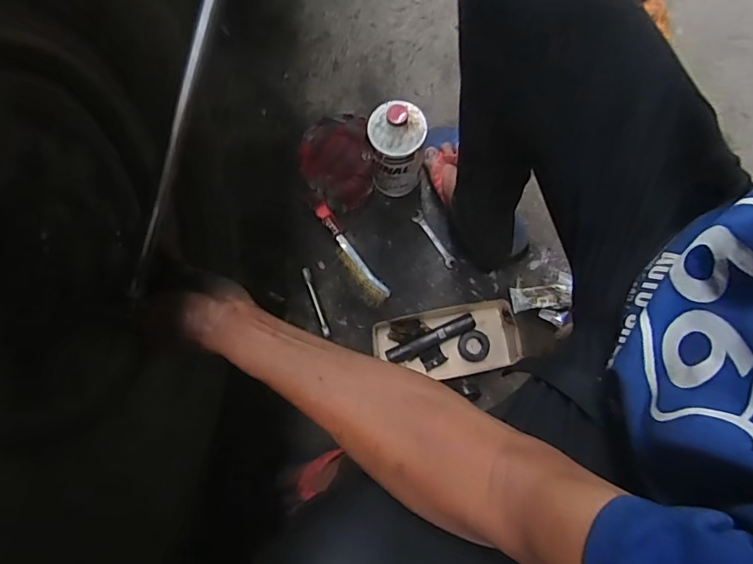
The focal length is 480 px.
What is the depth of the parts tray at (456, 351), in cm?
79.7
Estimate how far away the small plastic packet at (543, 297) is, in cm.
81.0
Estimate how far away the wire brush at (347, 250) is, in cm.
83.5
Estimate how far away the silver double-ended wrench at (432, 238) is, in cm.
85.4
